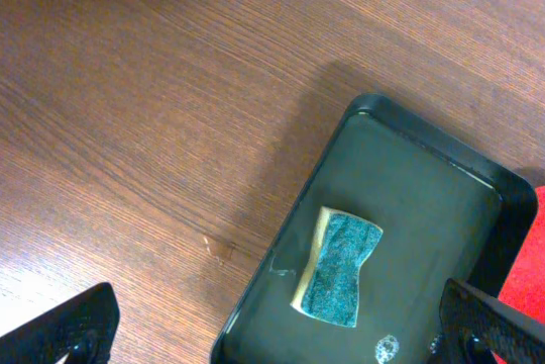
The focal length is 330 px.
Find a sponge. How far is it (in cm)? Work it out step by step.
Location: (346, 238)
Opposite edges: (321, 319), (354, 215)
Apparent size = √((354 − 321)² + (319 − 215)²) = 109 px
Actual size ≈ 9.0 cm
Depth = focal length × actual size ÷ apparent size = 330 × 9.0 ÷ 109 = 27.2 cm
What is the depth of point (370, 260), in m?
0.304
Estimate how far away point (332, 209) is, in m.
0.290
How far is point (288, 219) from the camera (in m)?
0.292
